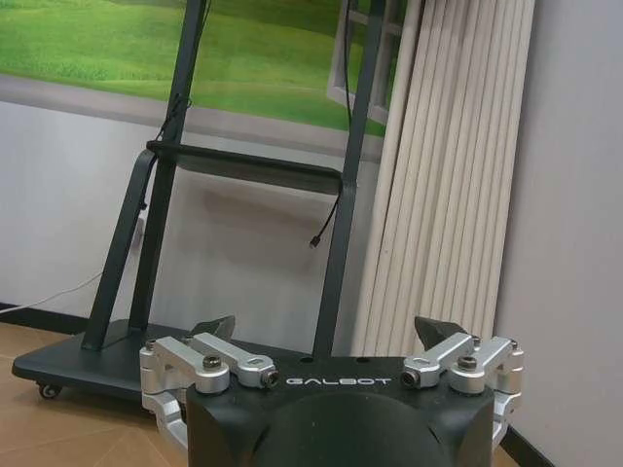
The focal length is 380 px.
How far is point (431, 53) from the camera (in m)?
1.057
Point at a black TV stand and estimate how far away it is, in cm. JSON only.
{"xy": [155, 234], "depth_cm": 107.3}
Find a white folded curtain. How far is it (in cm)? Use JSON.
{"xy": [439, 165], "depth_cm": 105.5}
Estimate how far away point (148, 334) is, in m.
1.043
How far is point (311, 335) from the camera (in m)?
1.185
